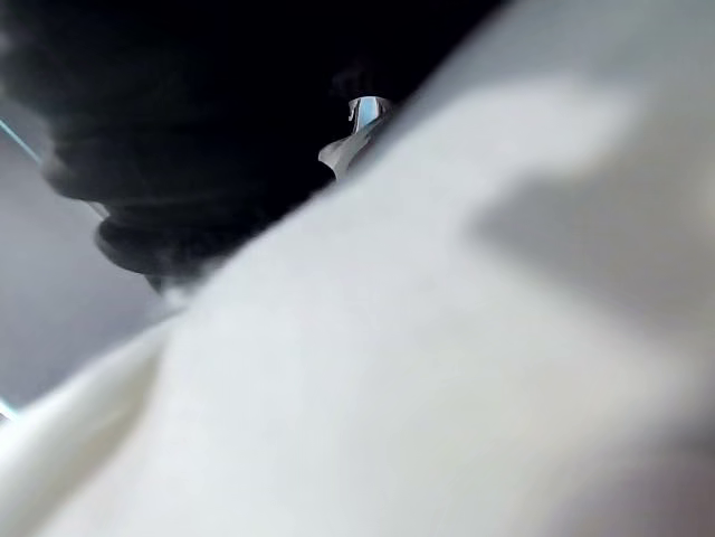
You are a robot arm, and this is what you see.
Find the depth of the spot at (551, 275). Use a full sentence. The spot at (551, 275) appears at a camera distance of 3.3 centimeters.
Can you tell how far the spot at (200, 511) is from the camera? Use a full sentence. From where the picture was taken, the spot at (200, 511) is about 4.8 centimeters away.
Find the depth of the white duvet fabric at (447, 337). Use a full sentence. From where the picture was taken, the white duvet fabric at (447, 337) is about 3.6 centimeters away.
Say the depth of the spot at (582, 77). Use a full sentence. The camera is separated from the spot at (582, 77) by 4.3 centimeters.
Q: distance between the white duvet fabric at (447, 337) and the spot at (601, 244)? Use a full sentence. The distance separating the white duvet fabric at (447, 337) and the spot at (601, 244) is roughly 1.8 centimeters.
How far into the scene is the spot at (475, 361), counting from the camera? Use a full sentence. In camera coordinates, the spot at (475, 361) has a depth of 3.2 centimeters.
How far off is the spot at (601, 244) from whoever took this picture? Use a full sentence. From where the picture was taken, the spot at (601, 244) is about 3.4 centimeters away.
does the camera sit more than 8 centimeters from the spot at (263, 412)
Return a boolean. false
